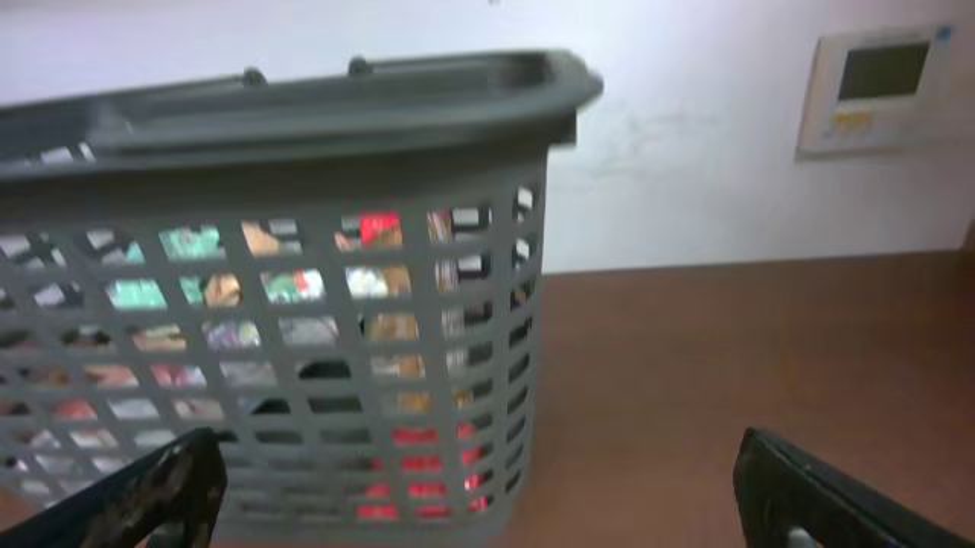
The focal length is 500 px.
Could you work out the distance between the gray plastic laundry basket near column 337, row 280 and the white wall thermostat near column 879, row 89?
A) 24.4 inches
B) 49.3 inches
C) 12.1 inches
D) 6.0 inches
A
